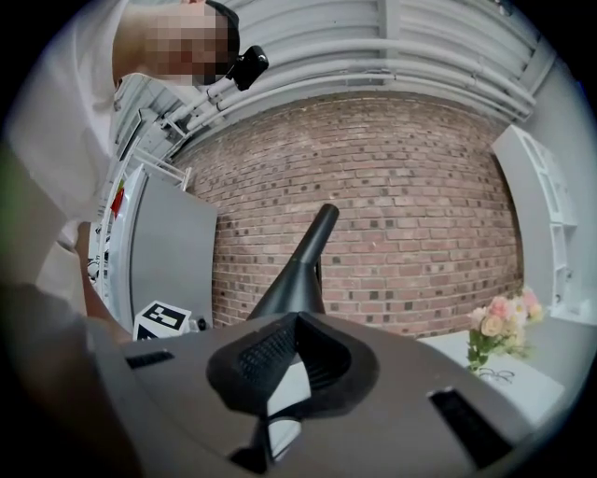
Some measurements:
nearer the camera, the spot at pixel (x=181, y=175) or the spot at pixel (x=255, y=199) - The spot at pixel (x=255, y=199)
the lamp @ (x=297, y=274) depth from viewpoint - 0.205 m
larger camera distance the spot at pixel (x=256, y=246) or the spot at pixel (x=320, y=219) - The spot at pixel (x=256, y=246)
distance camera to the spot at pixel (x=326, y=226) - 0.266 m
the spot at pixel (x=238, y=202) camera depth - 0.930 m
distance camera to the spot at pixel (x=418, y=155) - 0.625 m
